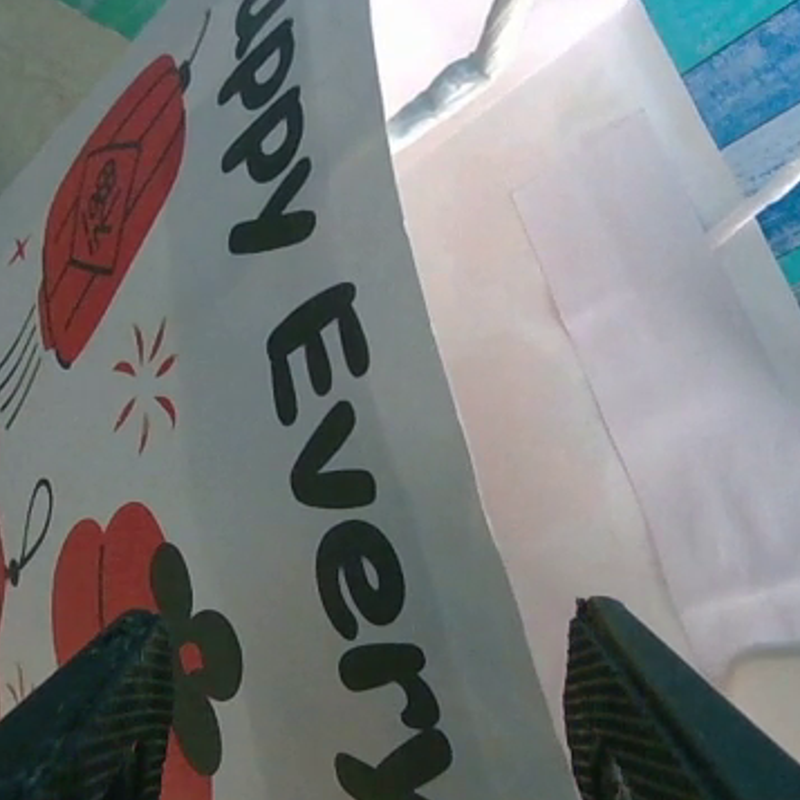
Question: Determine the lateral and vertical displacement of the end effector required to align it with the bag located at 166,395 in the gripper's own frame.
A: left 3.2 centimeters / up 0.3 centimeters
B: right 3.2 centimeters / up 0.3 centimeters
Answer: A

Question: How far must the jaws travel forward to reach the level of the bag located at 166,395?
A: 36.7 centimeters
B: 18.9 centimeters
C: 9.7 centimeters
D: 5.0 centimeters
Answer: D

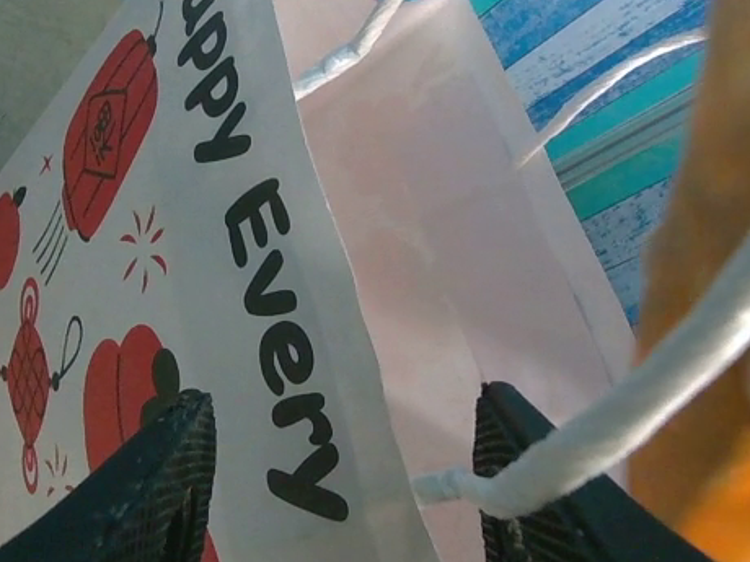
Question: How far must the jaws travel forward to reach the level of the bag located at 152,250?
A: 3.4 centimeters
B: 6.3 centimeters
Answer: B

